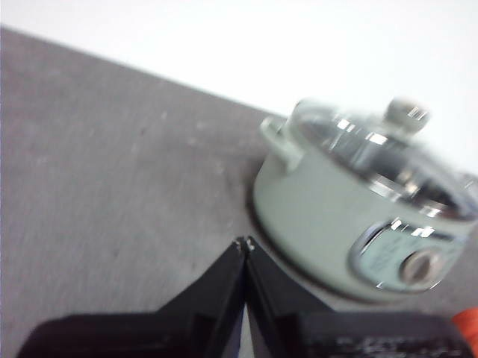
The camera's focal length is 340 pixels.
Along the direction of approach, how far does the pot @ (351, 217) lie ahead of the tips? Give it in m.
about 0.179 m
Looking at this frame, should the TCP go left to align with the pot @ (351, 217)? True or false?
false
